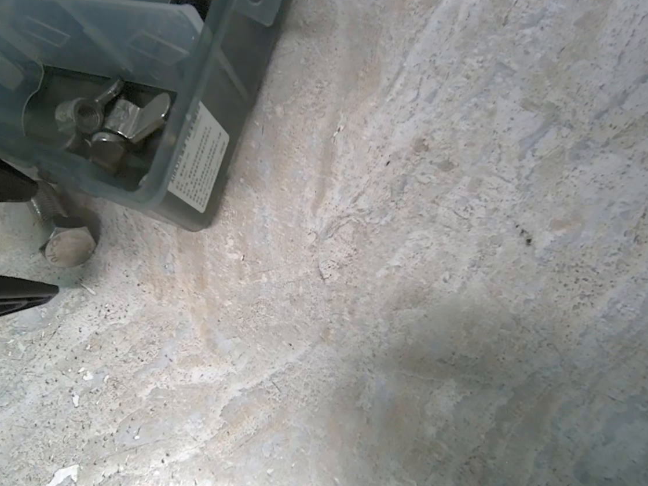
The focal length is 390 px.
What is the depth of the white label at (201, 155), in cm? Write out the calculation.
Real size ≈ 3.5 cm
Endpoints: (184, 201), (215, 120)
Size in the image = √((215 - 184)² + (201 - 120)²) = 87 px
Depth = focal length × real size / size in the image = 390 × 3.5 / 87 = 15.7 cm
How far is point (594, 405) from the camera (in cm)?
13.1
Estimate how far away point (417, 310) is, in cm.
15.3
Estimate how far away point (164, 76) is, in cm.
19.1
